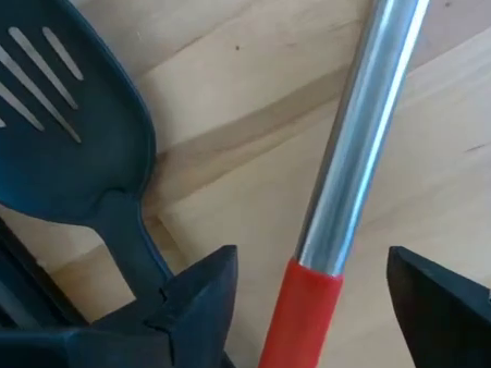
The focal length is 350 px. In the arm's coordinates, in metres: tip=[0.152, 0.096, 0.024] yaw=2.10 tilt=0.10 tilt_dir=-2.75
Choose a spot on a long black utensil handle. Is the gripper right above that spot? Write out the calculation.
Long black utensil handle: pixel (117, 223)
Going straight down, the gripper lands at: (307, 247)
Gap right in the image ≈ -0.071 m
Gap up in the image ≈ 0.005 m
Image right, in the arm's axes = (cos(yaw), sin(yaw)) = (cos(2.10), sin(2.10)) = (-0.505, 0.863)
Image up, in the arm's axes = (-sin(yaw), cos(yaw)) = (-0.863, -0.505)
Move = gap right × image right + gap up × image up = -0.071 × (-0.505, 0.863) + 0.005 × (-0.863, -0.505) = (0.032, -0.064) m
Goal = tip + move = (0.152, 0.096) + (0.032, -0.064) = (0.184, 0.032) m
Distance to move = √(0.032² + (-0.064)²) = 0.072 m
Lined up (within 0.02 m)? 0.072 ≥ 0.02, so no
